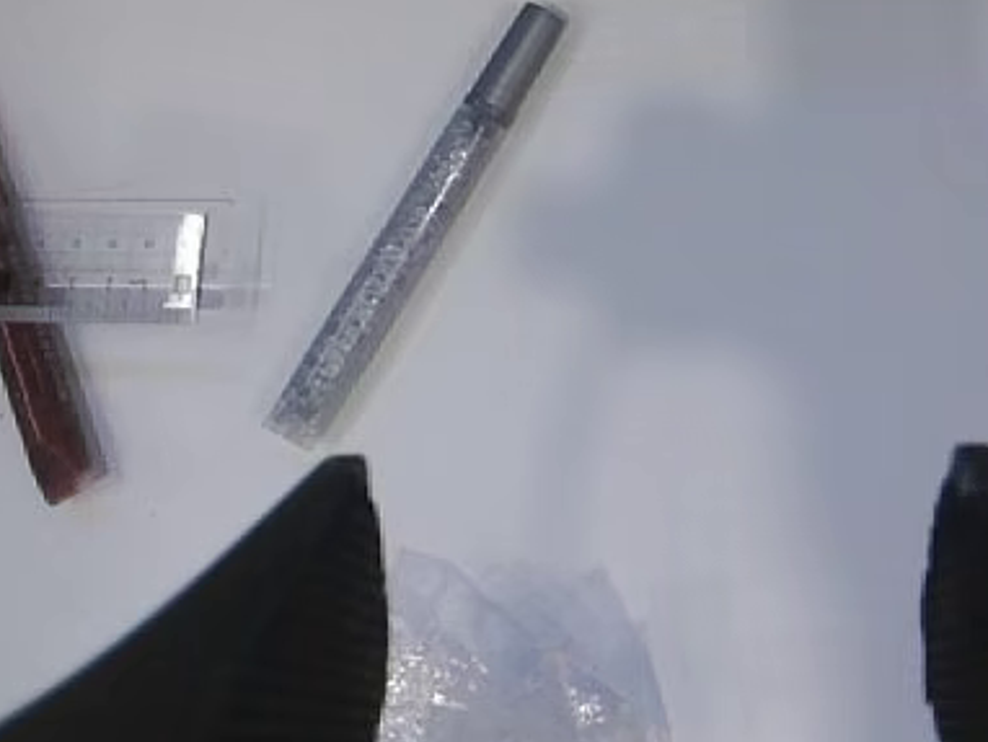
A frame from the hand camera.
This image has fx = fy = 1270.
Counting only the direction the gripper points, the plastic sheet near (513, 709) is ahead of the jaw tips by 13.6 cm.
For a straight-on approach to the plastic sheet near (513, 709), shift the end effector 3.1 cm to the left and 16.5 cm down.
